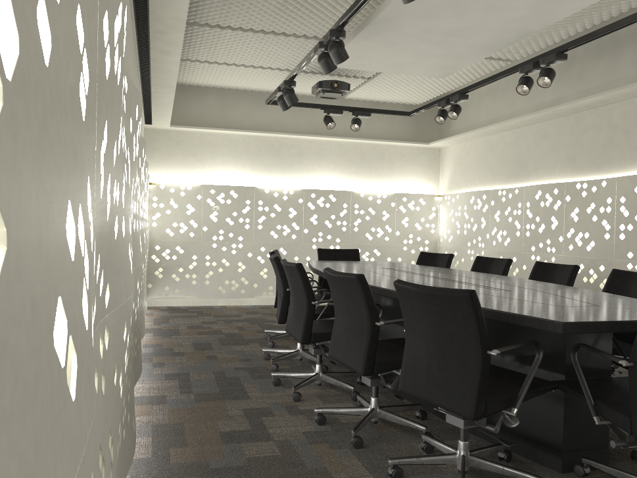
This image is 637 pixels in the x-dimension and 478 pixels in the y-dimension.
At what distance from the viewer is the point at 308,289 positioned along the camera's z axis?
3179mm

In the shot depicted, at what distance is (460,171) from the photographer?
7090mm

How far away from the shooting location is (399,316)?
11.1ft

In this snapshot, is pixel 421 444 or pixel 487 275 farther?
pixel 487 275

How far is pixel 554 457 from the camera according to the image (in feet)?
7.66

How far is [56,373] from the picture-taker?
0.39 meters

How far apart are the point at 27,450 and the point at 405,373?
81.8 inches

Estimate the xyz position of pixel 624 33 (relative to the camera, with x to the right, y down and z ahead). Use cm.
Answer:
(243, -164, 464)

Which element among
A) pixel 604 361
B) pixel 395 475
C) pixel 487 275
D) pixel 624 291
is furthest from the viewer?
pixel 487 275

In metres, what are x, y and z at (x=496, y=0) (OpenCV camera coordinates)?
(0.92, -1.24, 3.02)

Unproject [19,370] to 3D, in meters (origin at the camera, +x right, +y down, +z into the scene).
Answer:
(-0.16, 0.07, 0.31)

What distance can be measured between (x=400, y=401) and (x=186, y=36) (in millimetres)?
3392

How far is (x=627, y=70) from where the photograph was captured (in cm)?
460

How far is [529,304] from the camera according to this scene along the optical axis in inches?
94.1

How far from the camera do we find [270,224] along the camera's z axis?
6870 millimetres

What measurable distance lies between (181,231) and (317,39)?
295 centimetres

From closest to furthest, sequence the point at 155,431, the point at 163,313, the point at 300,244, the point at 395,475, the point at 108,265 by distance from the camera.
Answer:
the point at 108,265, the point at 395,475, the point at 155,431, the point at 163,313, the point at 300,244

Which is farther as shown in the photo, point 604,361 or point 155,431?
point 155,431

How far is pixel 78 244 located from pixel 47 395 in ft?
0.63

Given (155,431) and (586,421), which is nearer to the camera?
(586,421)

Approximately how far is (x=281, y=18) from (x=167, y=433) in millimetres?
3045

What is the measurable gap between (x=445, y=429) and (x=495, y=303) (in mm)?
759

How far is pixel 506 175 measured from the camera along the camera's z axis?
616 centimetres
